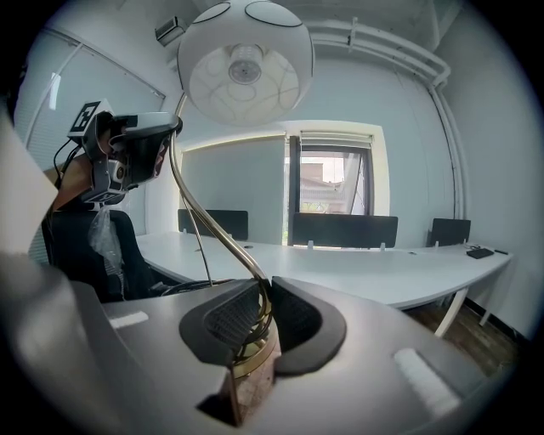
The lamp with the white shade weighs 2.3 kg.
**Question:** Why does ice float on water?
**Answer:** Ice floats because it is less dense than liquid water.

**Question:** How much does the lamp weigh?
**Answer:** The lamp weighs 2.3 kg.

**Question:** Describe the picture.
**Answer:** A fisheye view of a bright office shows a gripper holding the golden stem of a lamp with a round white shade, with a long white table, dark desk dividers and a window behind it.

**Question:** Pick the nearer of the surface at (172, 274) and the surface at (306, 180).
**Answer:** The surface at (172, 274)

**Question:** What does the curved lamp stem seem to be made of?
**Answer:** gold-coloured metal

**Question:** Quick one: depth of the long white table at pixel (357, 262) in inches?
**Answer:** Roughly 23.4 in

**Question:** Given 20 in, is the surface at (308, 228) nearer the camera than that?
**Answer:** No

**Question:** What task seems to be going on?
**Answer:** gripping or moving a lamp

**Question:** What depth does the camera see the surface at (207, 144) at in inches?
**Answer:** Roughly 46.8 in

